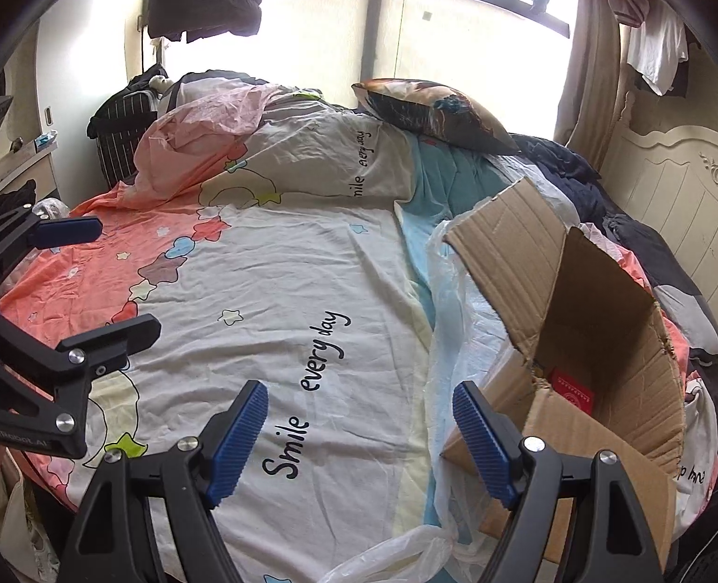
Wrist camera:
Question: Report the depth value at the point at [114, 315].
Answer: The scene depth at the point at [114, 315] is 31.4 cm.

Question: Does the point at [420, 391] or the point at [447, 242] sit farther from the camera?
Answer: Measured from the camera, the farther of the point at [420, 391] and the point at [447, 242] is the point at [420, 391].

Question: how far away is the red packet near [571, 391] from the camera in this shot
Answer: The distance between the lens and the red packet near [571, 391] is 24.4 cm.

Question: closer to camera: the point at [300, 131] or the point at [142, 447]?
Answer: Out of the point at [300, 131] and the point at [142, 447], closest to the camera is the point at [142, 447].

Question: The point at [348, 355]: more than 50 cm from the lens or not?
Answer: No

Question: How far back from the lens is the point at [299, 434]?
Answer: From the lens, the point at [299, 434] is about 24.1 cm away.

